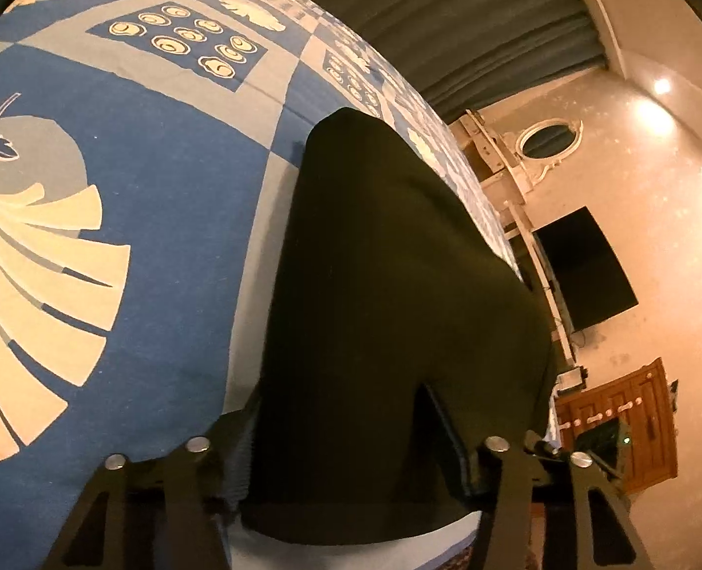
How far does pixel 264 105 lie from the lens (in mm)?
202

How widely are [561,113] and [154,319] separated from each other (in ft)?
11.587

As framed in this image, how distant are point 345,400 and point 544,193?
275.8cm

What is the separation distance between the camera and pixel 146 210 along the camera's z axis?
98mm

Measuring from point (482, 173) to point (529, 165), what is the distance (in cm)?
57.5

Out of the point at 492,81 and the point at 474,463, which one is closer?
the point at 474,463

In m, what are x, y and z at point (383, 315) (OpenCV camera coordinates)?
(0.012, 0.011, 0.116)

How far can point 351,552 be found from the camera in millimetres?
95

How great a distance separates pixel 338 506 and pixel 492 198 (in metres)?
2.521

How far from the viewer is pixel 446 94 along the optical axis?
255.7cm

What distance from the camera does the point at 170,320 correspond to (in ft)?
0.300

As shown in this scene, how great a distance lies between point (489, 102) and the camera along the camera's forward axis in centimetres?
258.8

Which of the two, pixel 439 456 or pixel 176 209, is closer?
pixel 439 456

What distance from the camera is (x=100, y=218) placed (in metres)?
0.081

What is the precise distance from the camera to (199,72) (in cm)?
15.9

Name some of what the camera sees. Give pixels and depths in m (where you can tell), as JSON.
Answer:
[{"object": "blue patterned bedspread", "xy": [138, 184], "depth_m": 0.099}, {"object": "wooden cabinet", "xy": [631, 418]}, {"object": "black pants", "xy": [386, 299], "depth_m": 0.120}, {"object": "dark television", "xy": [584, 269], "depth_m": 1.548}]

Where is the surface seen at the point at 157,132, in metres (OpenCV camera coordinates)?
(-0.096, -0.078, 0.115)

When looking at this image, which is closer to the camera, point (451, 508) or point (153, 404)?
point (153, 404)
